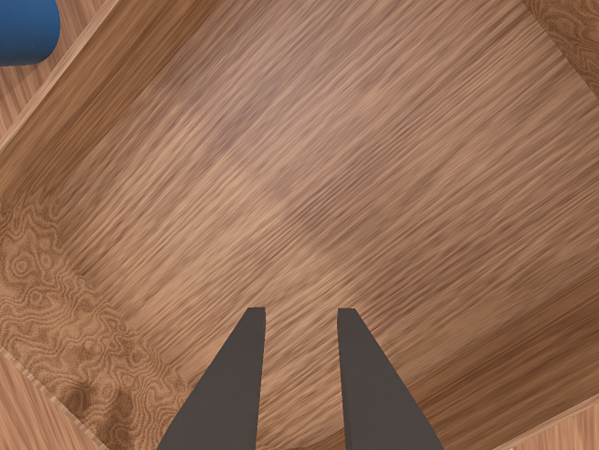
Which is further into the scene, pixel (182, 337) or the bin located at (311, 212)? It's pixel (182, 337).
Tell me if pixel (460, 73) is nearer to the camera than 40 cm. Yes
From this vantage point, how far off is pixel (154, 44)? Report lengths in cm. It's roughly 21.6 cm from the lens.
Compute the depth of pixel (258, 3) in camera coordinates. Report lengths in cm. 22.9 cm, roughly.
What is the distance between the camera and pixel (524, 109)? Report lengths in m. About 0.222 m from the camera.
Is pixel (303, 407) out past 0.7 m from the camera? No
